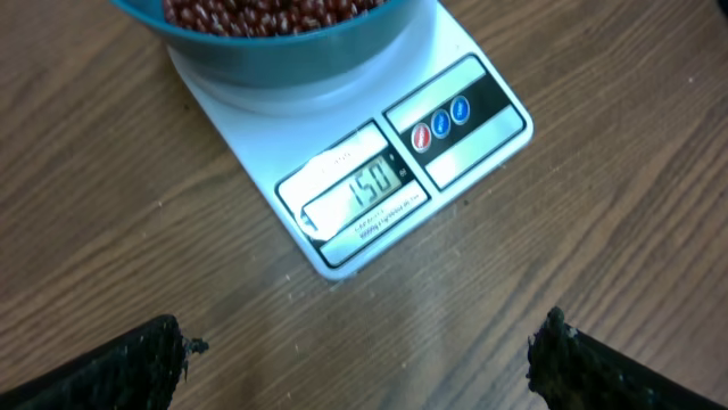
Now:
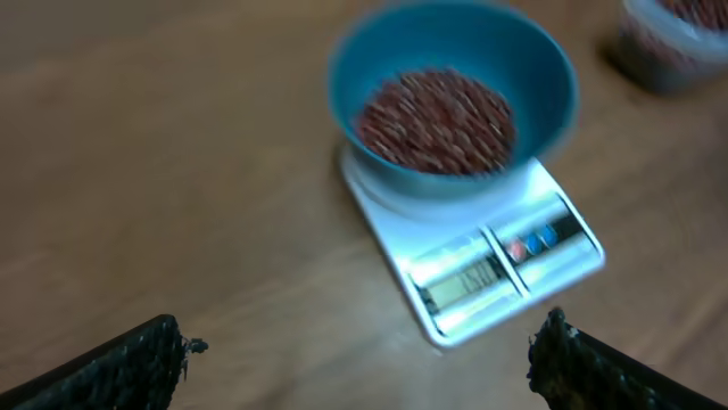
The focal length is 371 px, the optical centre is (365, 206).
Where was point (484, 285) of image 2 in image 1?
[381, 192]
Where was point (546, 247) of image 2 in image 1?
[457, 126]
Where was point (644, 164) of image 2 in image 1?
out of view
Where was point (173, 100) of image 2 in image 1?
out of view
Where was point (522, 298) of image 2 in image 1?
[432, 201]
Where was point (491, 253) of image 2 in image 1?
[388, 147]
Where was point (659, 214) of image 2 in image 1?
[599, 61]
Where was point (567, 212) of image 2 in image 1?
[482, 73]
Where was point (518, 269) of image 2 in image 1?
[424, 163]
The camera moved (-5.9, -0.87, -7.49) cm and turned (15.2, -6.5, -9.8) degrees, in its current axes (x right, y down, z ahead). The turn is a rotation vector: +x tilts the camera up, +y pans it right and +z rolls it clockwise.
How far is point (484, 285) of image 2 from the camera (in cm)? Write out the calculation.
Match in image 1: (381, 192)
Lens distortion: small
Without the rotation = (381, 192) rotated by (-15.2, 6.5, 9.8) degrees = (418, 299)
Parallax in x = 418 − 484 = -66 px
Pixels from centre = 418 − 365 = 53 px
Depth = (focal length × move right − pixels from centre × move ahead) ÷ parallax = (371 × (-5.9) − 53 × (-7.49)) ÷ (-66) = (-2188.9 − (-396.97)) ÷ (-66) = -1791.93 ÷ (-66) = 27.2 cm
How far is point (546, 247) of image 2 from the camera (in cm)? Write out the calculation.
Match in image 1: (457, 126)
Lens distortion: small
Without the rotation = (457, 126) rotated by (-15.2, 6.5, 9.8) degrees = (506, 245)
Parallax in x = 506 − 546 = -40 px
Pixels from centre = 506 − 365 = 141 px
Depth = (focal length × move right − pixels from centre × move ahead) ÷ parallax = (371 × (-5.9) − 141 × (-7.49)) ÷ (-40) = (-2188.9 − (-1056.09)) ÷ (-40) = -1132.81 ÷ (-40) = 28.3 cm
